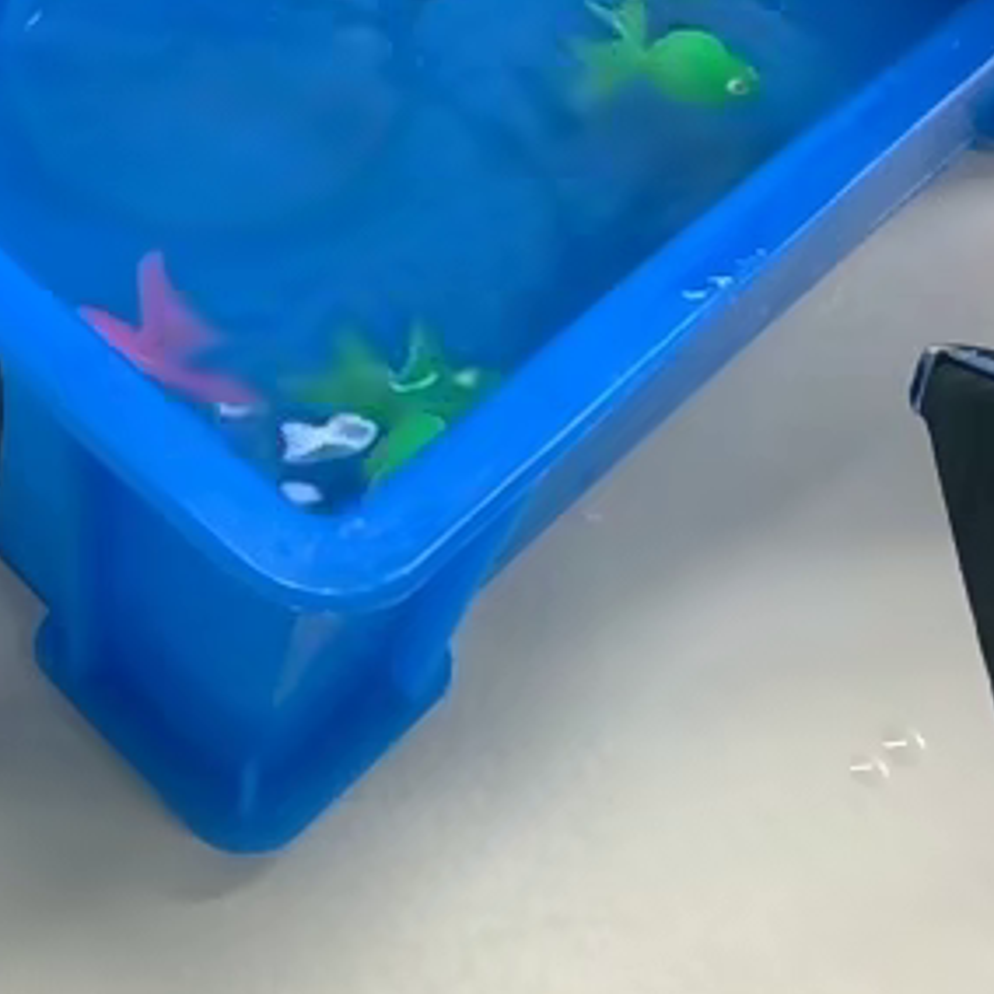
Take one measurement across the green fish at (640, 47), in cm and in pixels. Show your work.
Real size ≈ 3.1 cm
Endpoints: (575, 45), (729, 51)
Apparent size = sqrt((729 - 575)^2 + (51 - 45)^2) = 154 px
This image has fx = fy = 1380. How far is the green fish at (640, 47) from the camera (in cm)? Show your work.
Distance from the camera = focal length * real size / apparent size = 1380 * 3.1 / 154 = 27.8 cm
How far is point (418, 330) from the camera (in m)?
0.230
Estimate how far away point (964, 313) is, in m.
0.267
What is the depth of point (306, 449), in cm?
21.9
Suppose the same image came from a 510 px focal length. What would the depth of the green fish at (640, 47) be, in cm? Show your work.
Distance from the camera = focal length * real size / apparent size = 510 * 3.1 / 154 = 10.3 cm
